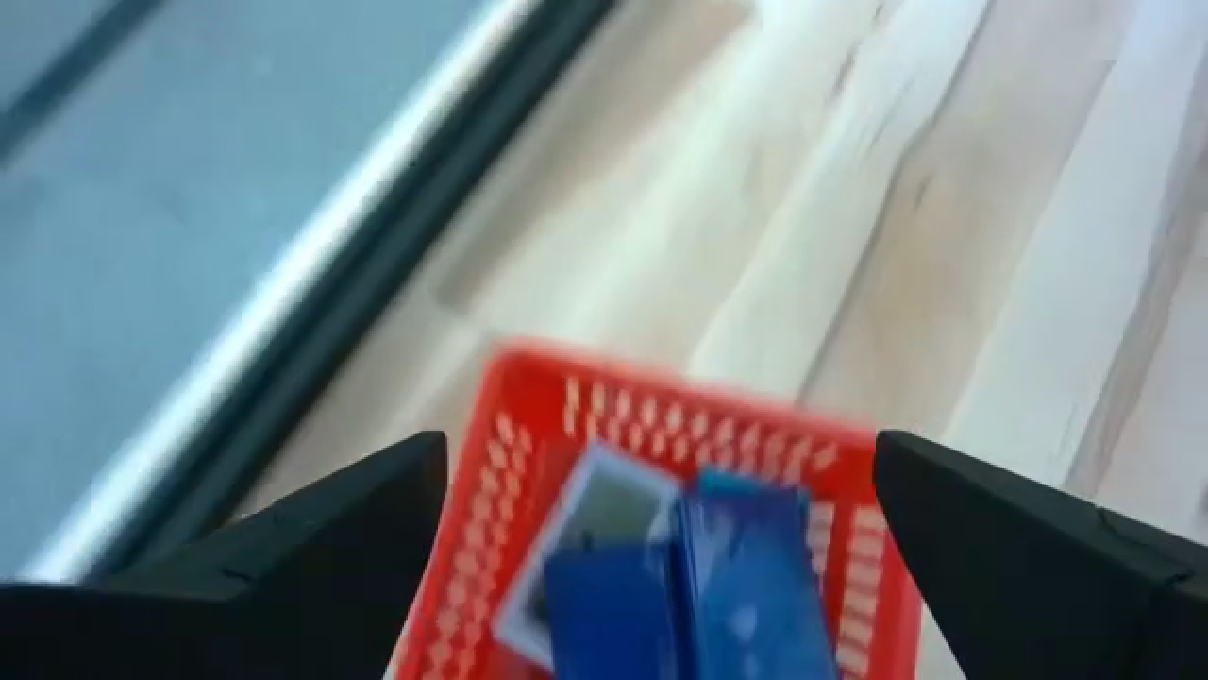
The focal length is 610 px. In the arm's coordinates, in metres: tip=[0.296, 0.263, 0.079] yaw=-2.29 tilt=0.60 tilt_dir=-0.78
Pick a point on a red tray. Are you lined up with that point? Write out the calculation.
Red tray: pixel (559, 399)
Spot straight below the gripper: (638, 468)
Offset right in the picture: about -0.021 m
Offset up in the picture: about 0.018 m
Picture right, in the arm's axes = (cos(yaw), sin(yaw)) = (cos(-2.29), sin(-2.29)) = (-0.659, -0.752)
Picture up, in the arm's axes = (-sin(yaw), cos(yaw)) = (0.752, -0.659)
Move = offset right * picture right + offset up * picture up = -0.021 * (-0.659, -0.752) + 0.018 * (0.752, -0.659) = (0.027, 0.004) m
Goal = tip + move = (0.296, 0.263) + (0.027, 0.004) = (0.323, 0.267) m
Length of the move = sqrt(0.027^2 + 0.004^2) = 0.027 m
Lined up (within 0.02 m)? 0.027 >= 0.02, so no
